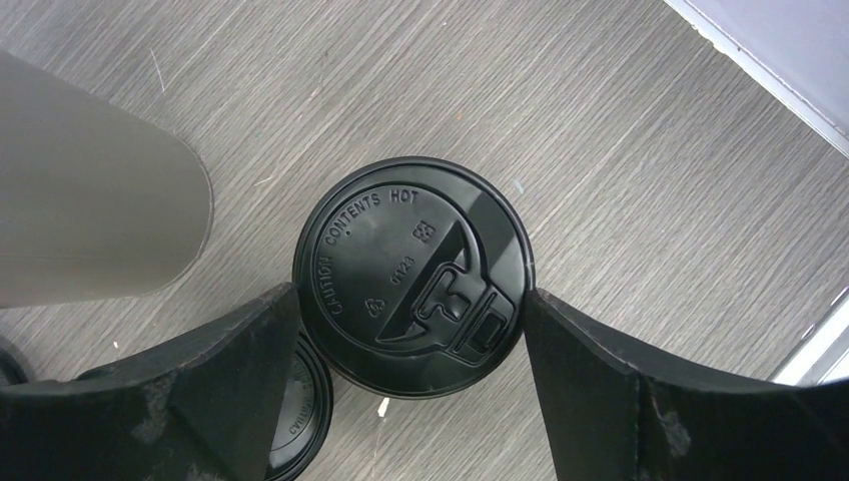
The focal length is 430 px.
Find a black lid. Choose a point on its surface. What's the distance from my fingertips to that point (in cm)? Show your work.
Where the fingertips would meet: at (410, 298), depth: about 14.9 cm
Black lid: at (413, 266), depth: about 14.6 cm
Ahead = object depth - fingertip depth = 14.6 - 14.9 = -0.3 cm
Right of the fingertips: about 0.1 cm
Down from the fingertips: about -1.1 cm
Straight-line distance = sqrt(ahead^2 + right^2 + down^2) = sqrt((-0.3)^2 + 0.1^2 + (-1.1)^2) = 1.1 cm
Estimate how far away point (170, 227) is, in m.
0.221
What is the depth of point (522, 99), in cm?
25.6
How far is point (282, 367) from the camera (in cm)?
13.3
